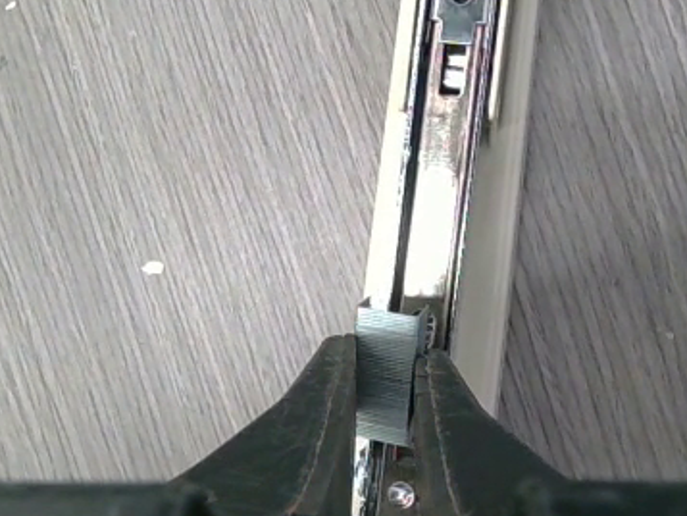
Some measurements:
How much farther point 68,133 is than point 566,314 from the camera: 2.8 cm.
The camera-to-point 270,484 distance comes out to 8.0 cm.
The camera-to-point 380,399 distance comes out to 14.2 cm.
